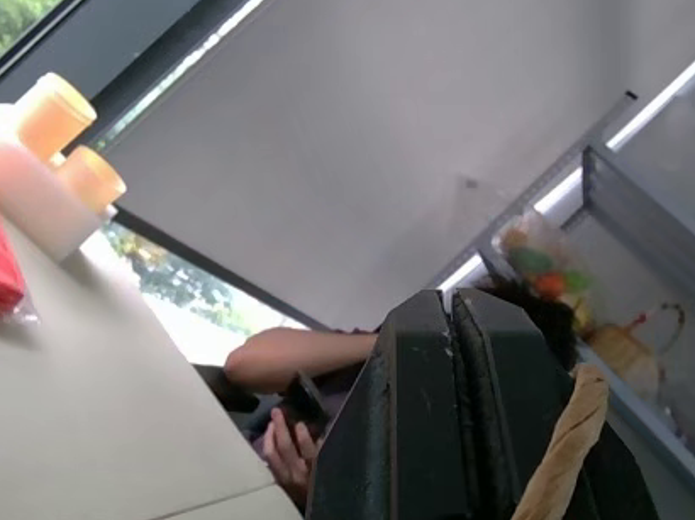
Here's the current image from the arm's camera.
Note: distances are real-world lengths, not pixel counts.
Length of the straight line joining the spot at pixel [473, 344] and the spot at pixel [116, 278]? 719 mm
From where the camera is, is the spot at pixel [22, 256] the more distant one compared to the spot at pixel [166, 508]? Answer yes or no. Yes
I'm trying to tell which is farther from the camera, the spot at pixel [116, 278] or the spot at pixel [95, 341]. The spot at pixel [116, 278]
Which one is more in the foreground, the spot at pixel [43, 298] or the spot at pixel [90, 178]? The spot at pixel [43, 298]
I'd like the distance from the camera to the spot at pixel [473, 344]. 76 mm
